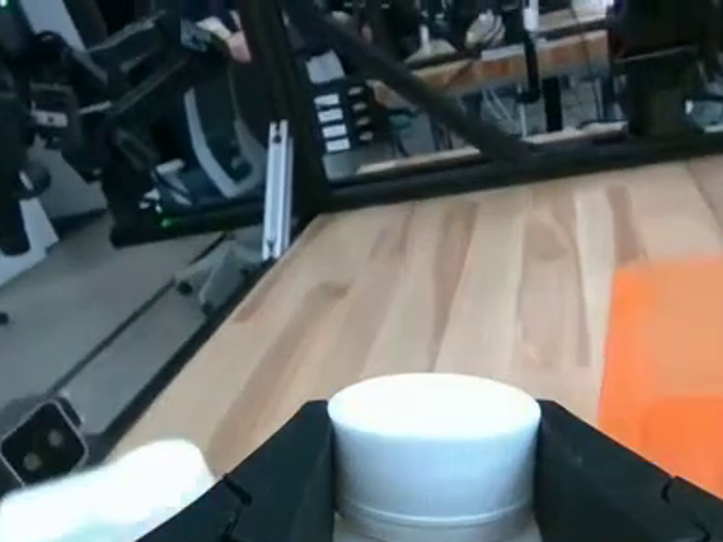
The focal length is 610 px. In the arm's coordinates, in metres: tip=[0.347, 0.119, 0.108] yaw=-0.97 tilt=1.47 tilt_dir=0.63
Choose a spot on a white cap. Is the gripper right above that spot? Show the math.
White cap: at (431, 488)
Going straight down, the gripper lands at: (441, 438)
Error right in the picture ≈ -0.002 m
Error up in the picture ≈ -0.018 m
Picture right, in the arm's axes = (cos(yaw), sin(yaw)) = (cos(-0.97), sin(-0.97)) = (0.565, -0.825)
Picture up, in the arm's axes = (-sin(yaw), cos(yaw)) = (0.825, 0.565)
Move = error right × picture right + error up × picture up = -0.002 × (0.565, -0.825) + (-0.018) × (0.825, 0.565) = (-0.016, -0.009) m
Target = tip + move = (0.347, 0.119) + (-0.016, -0.009) = (0.331, 0.110) m
Distance to move = √((-0.016)² + (-0.009)²) = 0.018 m
Lined up (within 0.02 m)? 0.018 < 0.02, so yes
